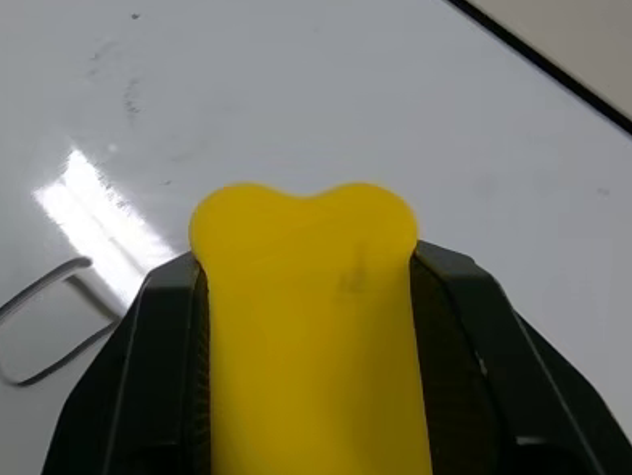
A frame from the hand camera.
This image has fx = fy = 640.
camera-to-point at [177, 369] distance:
6.6 centimeters
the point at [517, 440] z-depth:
6.4 centimeters
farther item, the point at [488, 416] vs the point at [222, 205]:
the point at [222, 205]
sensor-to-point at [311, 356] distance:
8.7 centimeters
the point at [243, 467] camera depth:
7.9 centimeters
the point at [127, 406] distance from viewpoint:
6.2 centimeters
